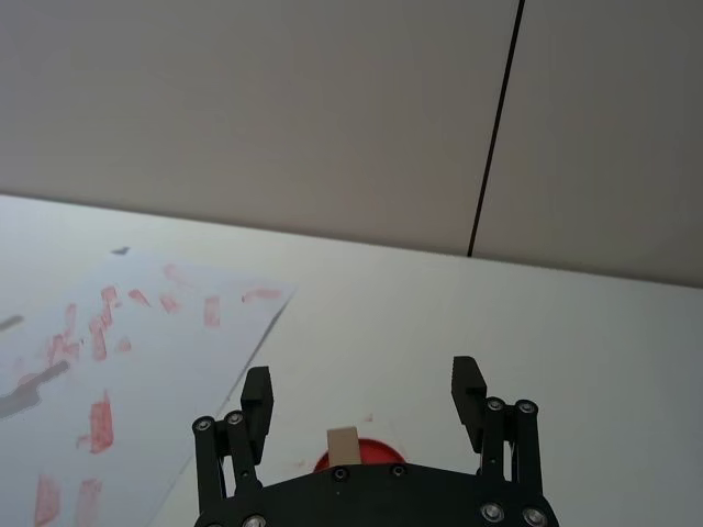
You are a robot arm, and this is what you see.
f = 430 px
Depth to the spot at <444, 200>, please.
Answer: ~470 mm
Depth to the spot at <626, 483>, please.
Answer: ~298 mm
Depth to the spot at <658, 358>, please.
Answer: ~376 mm
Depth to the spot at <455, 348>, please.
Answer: ~383 mm
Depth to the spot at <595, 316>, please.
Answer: ~410 mm
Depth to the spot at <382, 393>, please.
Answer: ~342 mm
